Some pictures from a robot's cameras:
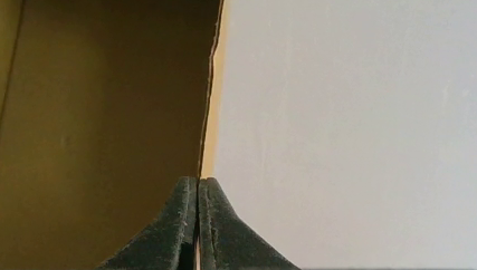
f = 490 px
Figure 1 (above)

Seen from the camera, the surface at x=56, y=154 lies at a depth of 7.8 in.
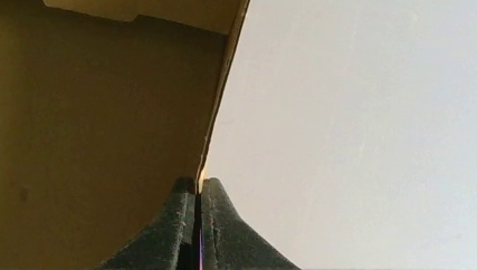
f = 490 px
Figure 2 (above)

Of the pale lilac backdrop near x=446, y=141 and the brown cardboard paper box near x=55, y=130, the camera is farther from the pale lilac backdrop.
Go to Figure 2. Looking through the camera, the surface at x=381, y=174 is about 26.7 in away.
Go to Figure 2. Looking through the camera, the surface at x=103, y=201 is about 6.9 in away.
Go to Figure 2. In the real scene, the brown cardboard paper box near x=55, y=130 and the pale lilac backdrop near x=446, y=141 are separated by 23.7 in, point to point.
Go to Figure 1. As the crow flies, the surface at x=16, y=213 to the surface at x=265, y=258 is 5.7 in.
